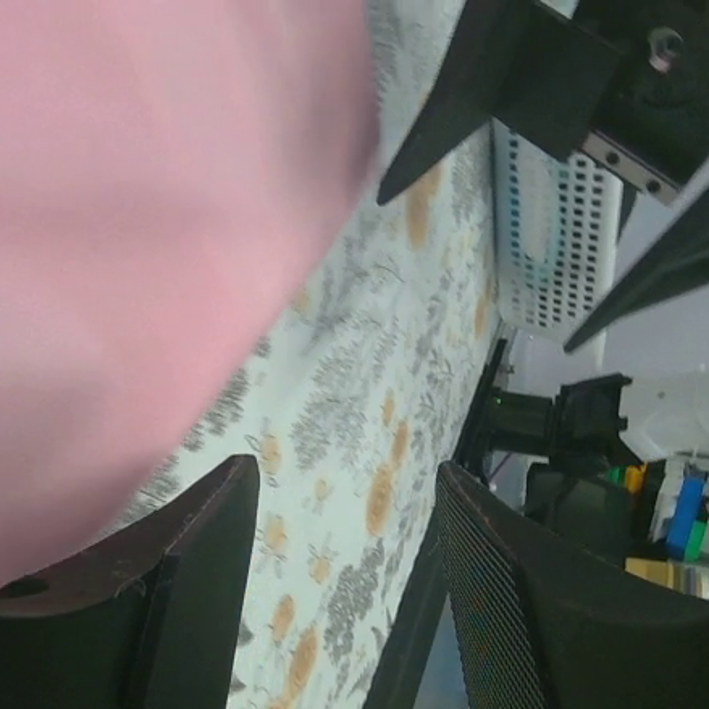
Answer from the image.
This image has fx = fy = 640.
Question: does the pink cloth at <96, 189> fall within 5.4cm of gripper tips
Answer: no

